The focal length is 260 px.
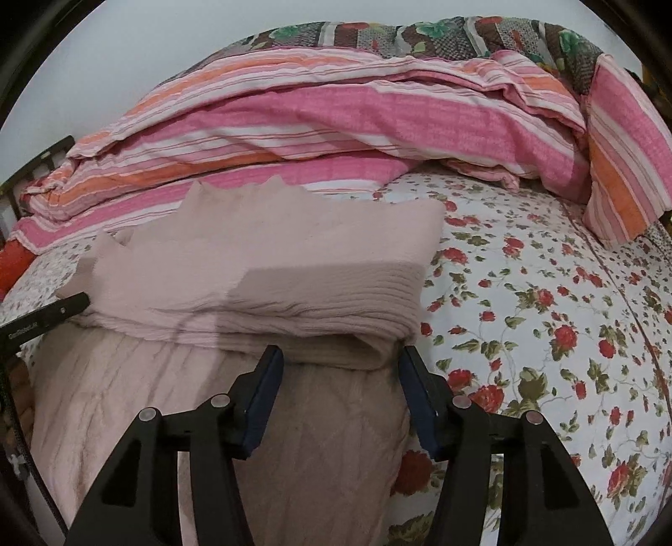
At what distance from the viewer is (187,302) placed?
0.438ft

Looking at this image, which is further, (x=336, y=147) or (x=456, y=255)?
(x=336, y=147)

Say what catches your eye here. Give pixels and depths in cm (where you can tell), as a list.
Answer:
- white sheet [525, 294]: 14.9 cm
- dark patterned quilt [420, 35]

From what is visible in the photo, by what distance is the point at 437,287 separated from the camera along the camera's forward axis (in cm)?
16.3

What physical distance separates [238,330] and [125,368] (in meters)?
0.088

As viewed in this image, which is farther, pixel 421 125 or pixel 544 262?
pixel 421 125

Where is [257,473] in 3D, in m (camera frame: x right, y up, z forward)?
(-0.033, -0.073, 0.078)

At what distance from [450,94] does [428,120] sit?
0.052 meters

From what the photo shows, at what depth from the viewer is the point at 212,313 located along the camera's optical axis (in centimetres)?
12.9

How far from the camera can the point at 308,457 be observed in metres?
0.086

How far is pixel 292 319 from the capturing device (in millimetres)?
119

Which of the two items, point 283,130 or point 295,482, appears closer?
point 295,482

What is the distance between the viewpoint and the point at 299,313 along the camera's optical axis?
0.118 metres

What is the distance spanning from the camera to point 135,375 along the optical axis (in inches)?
4.39

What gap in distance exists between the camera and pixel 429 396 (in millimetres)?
78

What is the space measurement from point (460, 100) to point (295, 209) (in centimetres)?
25.0

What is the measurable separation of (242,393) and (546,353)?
155 mm

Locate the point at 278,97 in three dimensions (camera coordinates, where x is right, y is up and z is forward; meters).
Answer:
(-0.080, 0.243, 0.262)
